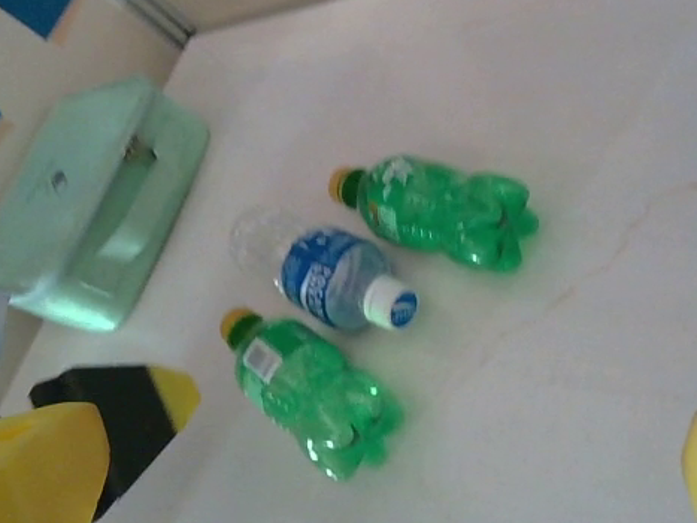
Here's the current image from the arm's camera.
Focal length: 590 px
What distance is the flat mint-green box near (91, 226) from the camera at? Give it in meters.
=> It's 0.552 meters away.
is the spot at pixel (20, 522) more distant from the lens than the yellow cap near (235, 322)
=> no
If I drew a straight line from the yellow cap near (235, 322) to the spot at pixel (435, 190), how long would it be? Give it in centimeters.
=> Estimated: 18.4 centimeters.
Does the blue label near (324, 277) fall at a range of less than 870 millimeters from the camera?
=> yes
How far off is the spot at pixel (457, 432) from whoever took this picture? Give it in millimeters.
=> 348 millimeters, roughly.
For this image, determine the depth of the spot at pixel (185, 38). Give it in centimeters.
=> Roughly 84.6 centimeters from the viewpoint.
